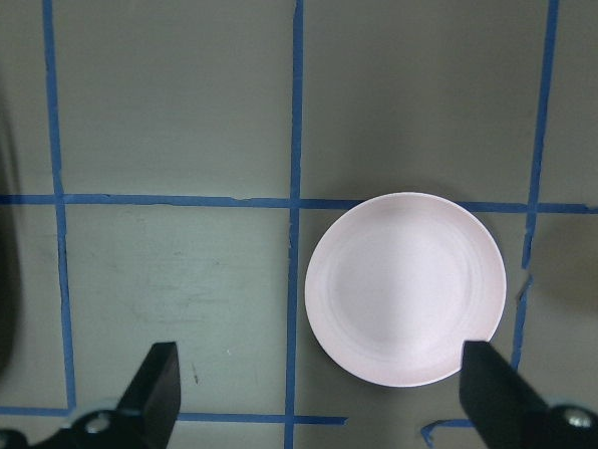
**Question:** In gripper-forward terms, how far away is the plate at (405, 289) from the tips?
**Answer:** ~32cm

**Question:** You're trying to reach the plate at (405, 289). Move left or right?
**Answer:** right

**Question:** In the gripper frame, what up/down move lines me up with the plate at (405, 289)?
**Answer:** down 8cm

